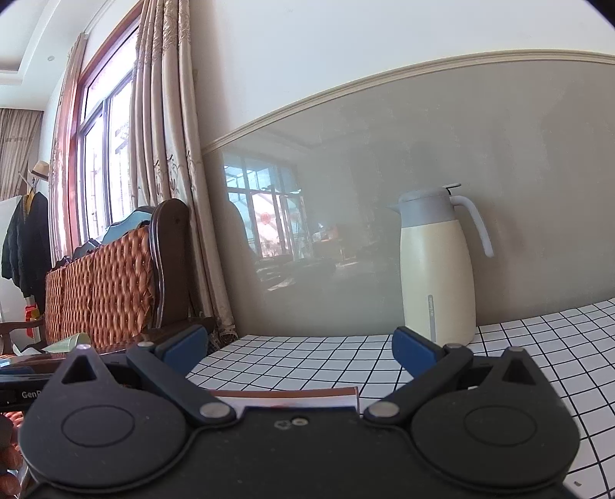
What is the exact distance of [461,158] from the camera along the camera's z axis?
48.7 cm

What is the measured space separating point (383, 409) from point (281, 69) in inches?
32.61

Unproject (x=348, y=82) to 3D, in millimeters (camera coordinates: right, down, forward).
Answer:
(111, -424, 582)

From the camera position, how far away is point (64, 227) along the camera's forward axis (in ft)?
4.714

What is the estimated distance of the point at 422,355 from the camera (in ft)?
0.326

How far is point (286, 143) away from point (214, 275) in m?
0.397

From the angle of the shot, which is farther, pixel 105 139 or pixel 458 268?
pixel 105 139

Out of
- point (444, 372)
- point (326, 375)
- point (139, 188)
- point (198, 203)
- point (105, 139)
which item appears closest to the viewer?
point (444, 372)

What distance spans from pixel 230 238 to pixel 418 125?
1.829 feet

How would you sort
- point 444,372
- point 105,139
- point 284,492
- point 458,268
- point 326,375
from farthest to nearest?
point 105,139 → point 326,375 → point 458,268 → point 444,372 → point 284,492

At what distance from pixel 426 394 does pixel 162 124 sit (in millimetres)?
982

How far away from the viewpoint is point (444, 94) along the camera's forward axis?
18.88 inches

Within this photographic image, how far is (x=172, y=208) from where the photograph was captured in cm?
71.4

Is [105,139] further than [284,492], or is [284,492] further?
[105,139]

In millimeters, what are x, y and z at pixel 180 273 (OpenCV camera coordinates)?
(-322, 36, 716)

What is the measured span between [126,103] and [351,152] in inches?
56.65

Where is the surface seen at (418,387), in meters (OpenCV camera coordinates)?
(0.031, 0.033, 0.065)

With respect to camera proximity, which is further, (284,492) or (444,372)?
(444,372)

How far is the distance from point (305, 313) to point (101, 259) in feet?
2.462

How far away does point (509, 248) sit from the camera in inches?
18.08

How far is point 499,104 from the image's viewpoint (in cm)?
42.5

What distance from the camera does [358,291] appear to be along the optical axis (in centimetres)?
62.3

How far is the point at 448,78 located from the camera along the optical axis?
467 millimetres
